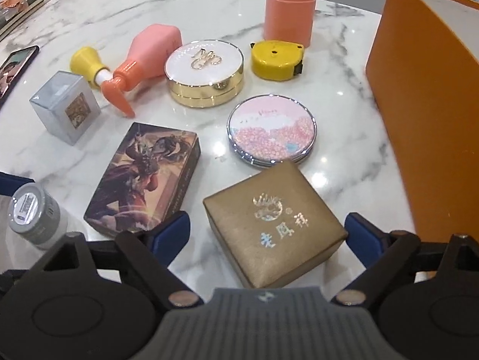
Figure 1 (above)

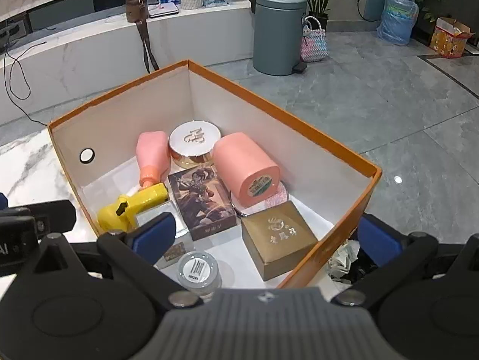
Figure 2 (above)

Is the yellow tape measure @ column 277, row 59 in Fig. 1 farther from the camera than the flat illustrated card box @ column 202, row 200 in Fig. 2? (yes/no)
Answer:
no
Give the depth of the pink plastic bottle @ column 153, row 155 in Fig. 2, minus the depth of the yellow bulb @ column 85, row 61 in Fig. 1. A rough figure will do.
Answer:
9 cm
